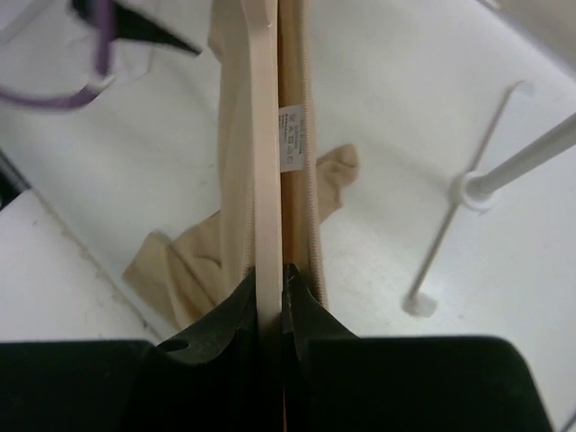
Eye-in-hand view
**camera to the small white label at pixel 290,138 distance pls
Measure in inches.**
5.8

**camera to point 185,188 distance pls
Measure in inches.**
21.3

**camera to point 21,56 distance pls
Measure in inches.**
23.0

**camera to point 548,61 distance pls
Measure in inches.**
23.0

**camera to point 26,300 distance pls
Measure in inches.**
19.9

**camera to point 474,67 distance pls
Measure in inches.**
22.9

